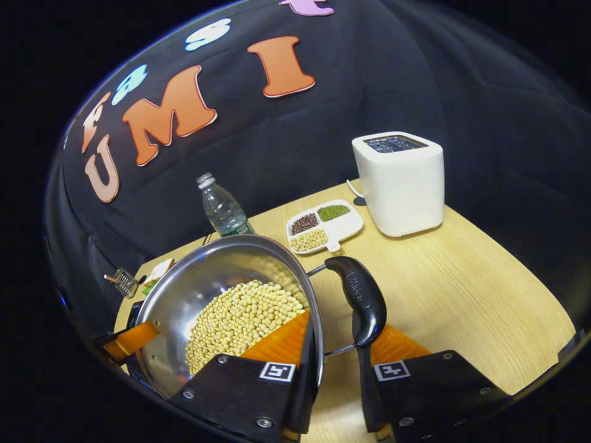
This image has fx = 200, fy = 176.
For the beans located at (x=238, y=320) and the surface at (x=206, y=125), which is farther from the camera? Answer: the surface at (x=206, y=125)
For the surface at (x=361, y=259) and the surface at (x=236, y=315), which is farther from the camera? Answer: the surface at (x=361, y=259)
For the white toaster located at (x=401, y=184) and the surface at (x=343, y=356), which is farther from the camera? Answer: the white toaster located at (x=401, y=184)
